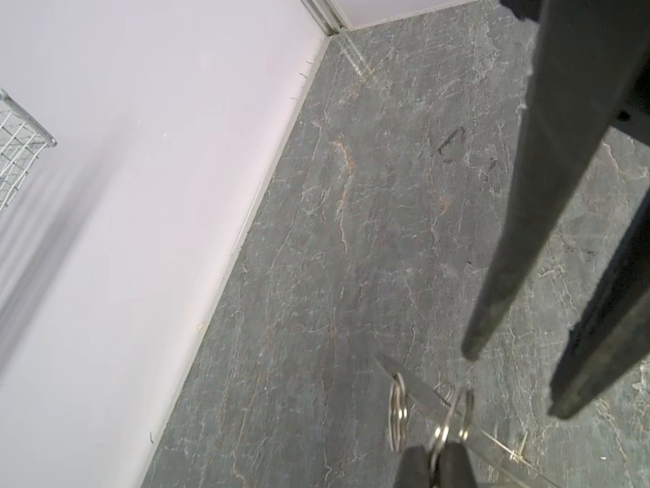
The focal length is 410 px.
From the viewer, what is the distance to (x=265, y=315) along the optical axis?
0.541 metres

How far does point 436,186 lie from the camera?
45.7 centimetres

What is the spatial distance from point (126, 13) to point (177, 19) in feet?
0.206

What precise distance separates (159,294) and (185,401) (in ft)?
0.434

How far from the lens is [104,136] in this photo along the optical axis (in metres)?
0.549

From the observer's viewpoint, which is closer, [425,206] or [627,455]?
[627,455]

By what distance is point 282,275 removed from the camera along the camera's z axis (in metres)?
0.552

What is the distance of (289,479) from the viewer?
0.424 m

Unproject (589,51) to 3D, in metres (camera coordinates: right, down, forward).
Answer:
(0.045, -0.031, 0.060)

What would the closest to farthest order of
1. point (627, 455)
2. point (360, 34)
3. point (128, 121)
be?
1. point (627, 455)
2. point (128, 121)
3. point (360, 34)

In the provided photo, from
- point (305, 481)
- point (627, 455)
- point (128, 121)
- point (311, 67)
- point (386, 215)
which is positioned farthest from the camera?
point (311, 67)

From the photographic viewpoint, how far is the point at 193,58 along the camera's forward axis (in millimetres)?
613

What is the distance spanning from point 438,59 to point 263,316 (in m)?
0.397

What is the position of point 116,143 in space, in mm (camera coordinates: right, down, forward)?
(-235, -112, 556)

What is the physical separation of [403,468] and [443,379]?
11.61 inches

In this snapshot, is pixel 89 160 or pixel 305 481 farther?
pixel 89 160

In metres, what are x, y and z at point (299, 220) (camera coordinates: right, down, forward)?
(-0.028, -0.030, 0.577)

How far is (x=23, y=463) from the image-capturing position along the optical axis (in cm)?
51.6

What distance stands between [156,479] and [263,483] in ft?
0.539

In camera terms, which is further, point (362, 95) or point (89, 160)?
point (362, 95)

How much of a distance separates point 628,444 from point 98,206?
0.581m

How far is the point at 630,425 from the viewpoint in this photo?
0.255m

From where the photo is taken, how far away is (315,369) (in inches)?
18.06
